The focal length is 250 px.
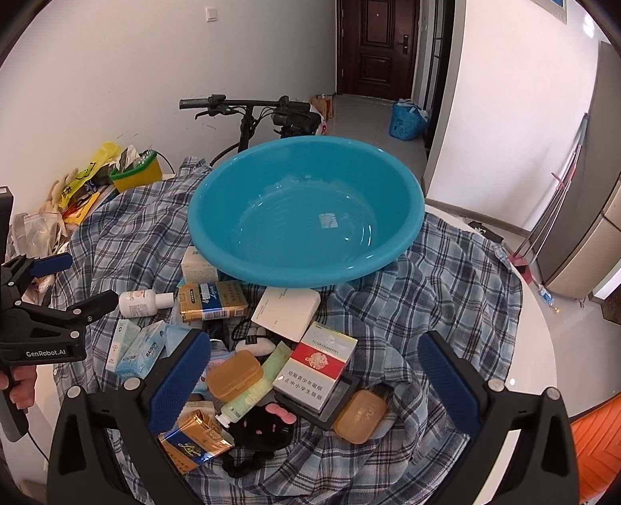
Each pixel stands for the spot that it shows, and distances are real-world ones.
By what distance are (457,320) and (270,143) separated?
0.456 metres

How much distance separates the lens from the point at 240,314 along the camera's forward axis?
0.299m

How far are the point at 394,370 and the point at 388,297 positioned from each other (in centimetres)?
10.3

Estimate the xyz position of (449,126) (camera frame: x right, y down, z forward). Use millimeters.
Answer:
(805, -742, 1130)

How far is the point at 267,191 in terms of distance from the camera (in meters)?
0.474

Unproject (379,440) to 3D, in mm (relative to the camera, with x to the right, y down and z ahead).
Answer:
(72, 198, 196)

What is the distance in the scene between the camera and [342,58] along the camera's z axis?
2980 mm

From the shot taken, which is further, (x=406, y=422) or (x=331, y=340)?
(x=331, y=340)

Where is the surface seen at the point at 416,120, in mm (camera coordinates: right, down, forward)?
(1091, -1369, 2102)

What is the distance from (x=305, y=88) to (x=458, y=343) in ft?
9.189

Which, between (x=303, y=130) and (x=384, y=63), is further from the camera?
(x=384, y=63)

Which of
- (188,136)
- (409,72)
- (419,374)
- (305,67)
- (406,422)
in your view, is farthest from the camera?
(409,72)

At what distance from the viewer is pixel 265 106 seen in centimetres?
77.0

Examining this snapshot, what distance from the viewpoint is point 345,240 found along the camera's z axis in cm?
40.1

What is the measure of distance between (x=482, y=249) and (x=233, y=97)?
152.2 cm

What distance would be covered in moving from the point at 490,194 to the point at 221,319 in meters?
1.774

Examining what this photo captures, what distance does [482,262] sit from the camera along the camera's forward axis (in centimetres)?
35.7

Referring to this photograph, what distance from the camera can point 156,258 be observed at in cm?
37.8

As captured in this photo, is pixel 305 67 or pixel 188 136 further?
pixel 305 67

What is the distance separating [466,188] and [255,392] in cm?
171.8

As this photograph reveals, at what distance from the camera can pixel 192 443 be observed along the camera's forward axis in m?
0.170

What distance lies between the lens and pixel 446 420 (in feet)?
0.680

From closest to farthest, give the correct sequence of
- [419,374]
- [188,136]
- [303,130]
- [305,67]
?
1. [419,374]
2. [188,136]
3. [303,130]
4. [305,67]
